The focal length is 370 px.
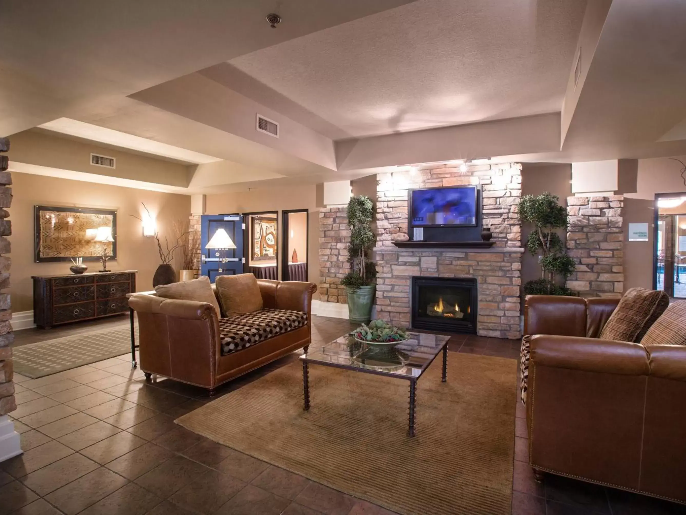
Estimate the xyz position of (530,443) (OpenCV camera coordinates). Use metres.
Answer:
(0.94, 0.94, 1.84)

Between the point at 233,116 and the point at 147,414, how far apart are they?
273 cm

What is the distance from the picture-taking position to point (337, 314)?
6.26 m

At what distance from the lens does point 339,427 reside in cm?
247

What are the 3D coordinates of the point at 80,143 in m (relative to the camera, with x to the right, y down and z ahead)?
(-3.83, -1.67, 5.57)

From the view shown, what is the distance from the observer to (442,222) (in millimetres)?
5189

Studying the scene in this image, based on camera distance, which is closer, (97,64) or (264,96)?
(97,64)

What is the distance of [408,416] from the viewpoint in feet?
8.45

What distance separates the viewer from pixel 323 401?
288cm

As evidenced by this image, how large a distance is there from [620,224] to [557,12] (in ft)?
10.4

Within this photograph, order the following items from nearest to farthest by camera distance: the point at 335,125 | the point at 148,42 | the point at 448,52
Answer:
the point at 148,42, the point at 448,52, the point at 335,125

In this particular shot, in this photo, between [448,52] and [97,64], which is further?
[448,52]

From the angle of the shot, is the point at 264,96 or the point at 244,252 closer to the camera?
the point at 264,96

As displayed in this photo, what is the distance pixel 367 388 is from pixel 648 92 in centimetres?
303

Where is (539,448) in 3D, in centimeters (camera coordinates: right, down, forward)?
(98, 95, 182)

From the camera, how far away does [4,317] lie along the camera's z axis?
7.38 feet

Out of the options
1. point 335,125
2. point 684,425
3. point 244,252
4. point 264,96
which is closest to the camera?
point 684,425

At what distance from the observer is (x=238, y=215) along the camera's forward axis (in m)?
7.26

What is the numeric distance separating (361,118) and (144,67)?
2593mm

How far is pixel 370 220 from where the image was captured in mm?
5730

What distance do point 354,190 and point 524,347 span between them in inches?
156

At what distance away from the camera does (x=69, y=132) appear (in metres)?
5.05

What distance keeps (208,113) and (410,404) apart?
3.00m
